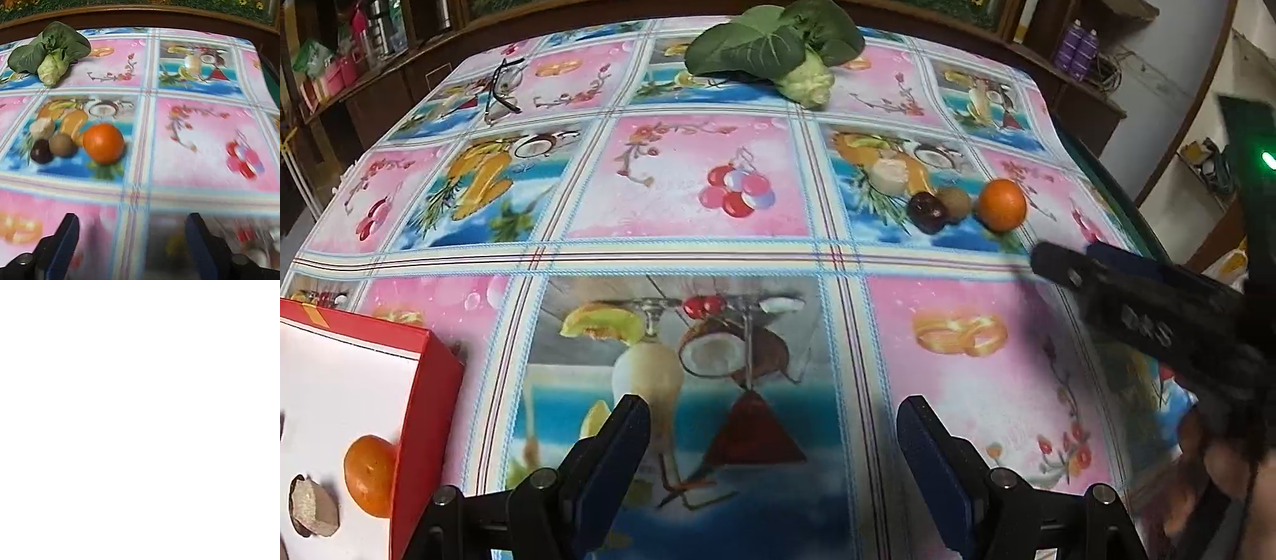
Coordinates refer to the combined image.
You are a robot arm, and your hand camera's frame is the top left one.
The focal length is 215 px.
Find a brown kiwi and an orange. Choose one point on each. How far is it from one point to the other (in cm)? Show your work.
Brown kiwi: at (62, 144), depth ~ 16.5 cm
Orange: at (103, 143), depth ~ 15.3 cm
Offset across the image ~ 3.5 cm
Depth offset = 16.5 - 15.3 = 1.2 cm
Total distance = sqrt(offset across the image**2 + depth offset**2) = sqrt(3.5**2 + 1.2**2) = 3.7 cm
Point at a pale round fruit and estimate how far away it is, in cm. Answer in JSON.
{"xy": [42, 128], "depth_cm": 18.4}
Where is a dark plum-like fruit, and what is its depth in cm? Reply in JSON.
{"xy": [40, 151], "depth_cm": 16.4}
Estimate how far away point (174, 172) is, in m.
0.166
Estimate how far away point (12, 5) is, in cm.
82.3
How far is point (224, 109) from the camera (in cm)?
22.3
